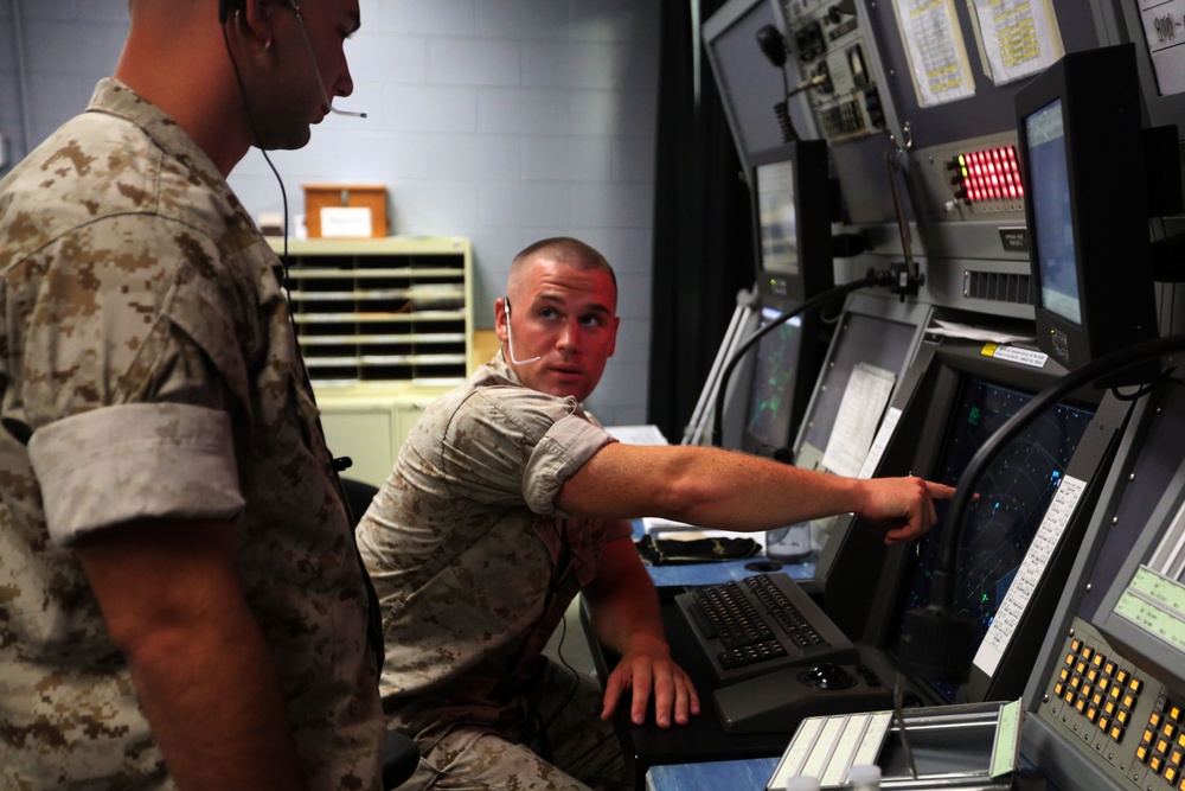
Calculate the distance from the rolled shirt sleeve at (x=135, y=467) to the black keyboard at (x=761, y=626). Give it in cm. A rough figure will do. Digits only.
98
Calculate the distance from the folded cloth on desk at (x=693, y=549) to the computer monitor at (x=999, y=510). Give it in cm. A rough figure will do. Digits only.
67
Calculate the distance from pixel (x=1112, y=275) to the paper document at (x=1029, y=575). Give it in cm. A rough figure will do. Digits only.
40
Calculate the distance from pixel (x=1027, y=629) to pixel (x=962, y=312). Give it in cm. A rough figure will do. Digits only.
70
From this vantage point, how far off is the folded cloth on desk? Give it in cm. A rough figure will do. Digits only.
258
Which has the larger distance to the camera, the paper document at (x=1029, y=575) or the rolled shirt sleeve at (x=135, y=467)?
paper document
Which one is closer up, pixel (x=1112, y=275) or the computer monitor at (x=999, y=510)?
pixel (x=1112, y=275)
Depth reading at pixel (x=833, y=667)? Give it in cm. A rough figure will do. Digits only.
190
